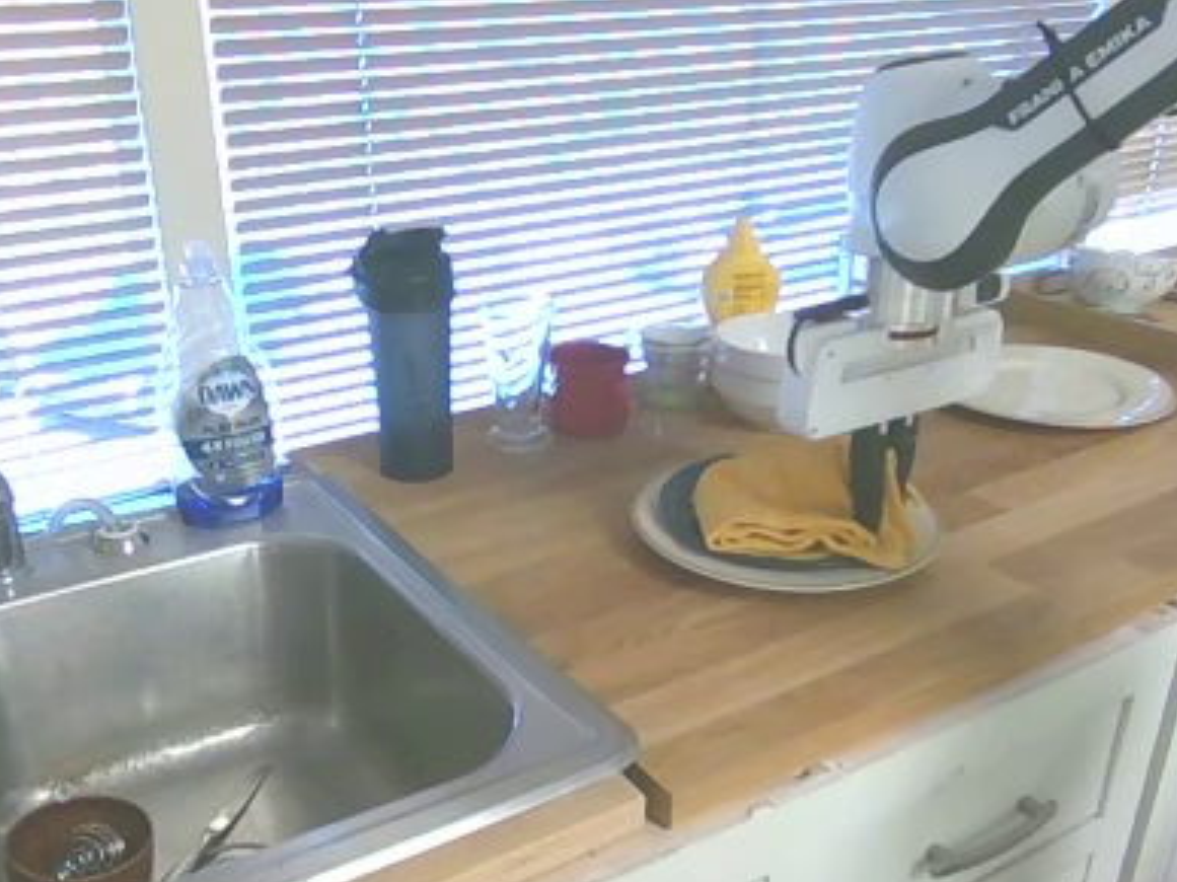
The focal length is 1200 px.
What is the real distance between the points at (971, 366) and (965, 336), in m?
0.03
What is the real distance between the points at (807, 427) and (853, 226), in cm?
14.6
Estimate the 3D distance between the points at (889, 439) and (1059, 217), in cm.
22.6
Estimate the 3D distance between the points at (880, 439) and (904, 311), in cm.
10.7
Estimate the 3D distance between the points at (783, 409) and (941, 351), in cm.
13.8
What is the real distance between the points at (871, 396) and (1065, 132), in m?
0.26
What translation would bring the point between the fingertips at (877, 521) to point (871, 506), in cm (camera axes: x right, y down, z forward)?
-0.9, -1.2, -1.3
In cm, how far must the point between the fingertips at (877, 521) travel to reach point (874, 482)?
4.3
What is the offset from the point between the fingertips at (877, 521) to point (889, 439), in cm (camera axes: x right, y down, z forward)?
-0.4, -6.3, -4.1
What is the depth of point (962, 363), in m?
0.92
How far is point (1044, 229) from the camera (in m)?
0.72
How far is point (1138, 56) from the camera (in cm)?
61.9
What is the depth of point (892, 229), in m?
0.73
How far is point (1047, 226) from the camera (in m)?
0.72
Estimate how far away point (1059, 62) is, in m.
0.65
